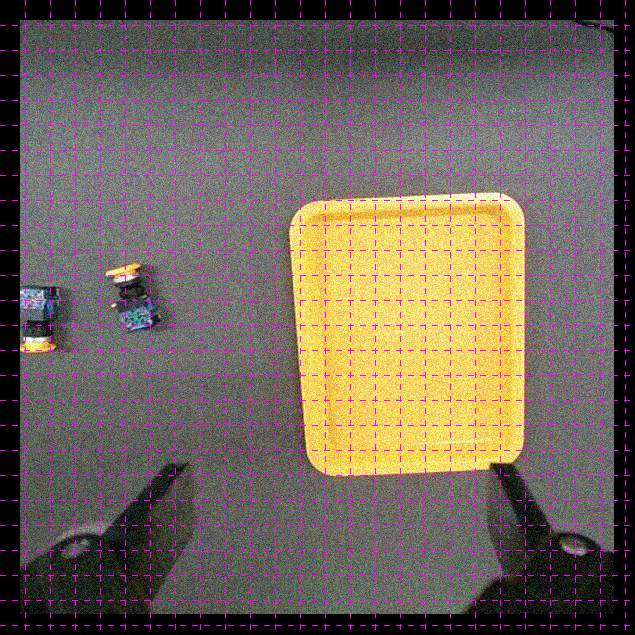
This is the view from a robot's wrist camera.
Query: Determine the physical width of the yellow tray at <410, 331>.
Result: 26.5 cm
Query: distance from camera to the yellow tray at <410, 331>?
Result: 61.4 cm
